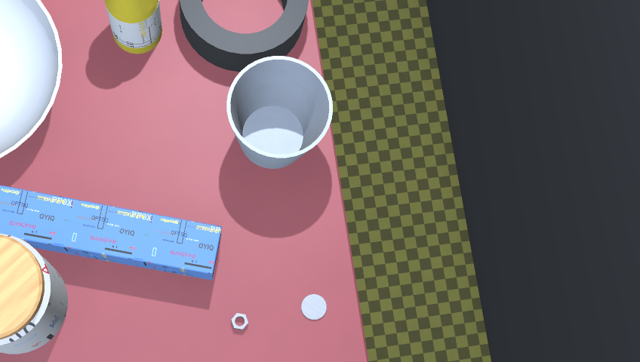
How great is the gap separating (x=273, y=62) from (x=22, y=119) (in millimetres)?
223

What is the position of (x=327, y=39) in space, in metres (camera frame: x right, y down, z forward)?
(0.012, -0.235, 1.716)

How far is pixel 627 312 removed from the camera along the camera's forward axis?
3.599 ft

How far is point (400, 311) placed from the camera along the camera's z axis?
1629mm

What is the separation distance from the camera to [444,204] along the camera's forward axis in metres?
1.675

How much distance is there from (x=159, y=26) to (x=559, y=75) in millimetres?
519

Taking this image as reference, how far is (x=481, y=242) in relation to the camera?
1.603m

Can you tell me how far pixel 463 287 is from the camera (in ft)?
5.409

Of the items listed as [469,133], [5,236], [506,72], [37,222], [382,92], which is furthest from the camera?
[382,92]

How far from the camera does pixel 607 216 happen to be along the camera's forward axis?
1.119 meters

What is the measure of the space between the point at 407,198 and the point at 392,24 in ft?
0.984

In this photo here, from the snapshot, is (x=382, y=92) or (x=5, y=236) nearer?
(x=5, y=236)

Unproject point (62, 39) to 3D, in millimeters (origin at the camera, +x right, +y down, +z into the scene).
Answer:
(-229, -126, 917)

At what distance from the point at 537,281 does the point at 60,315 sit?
732 mm

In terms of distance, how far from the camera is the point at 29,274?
2.444 feet

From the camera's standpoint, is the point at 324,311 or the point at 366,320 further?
the point at 366,320

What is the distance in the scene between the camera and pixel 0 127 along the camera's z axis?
0.884 metres
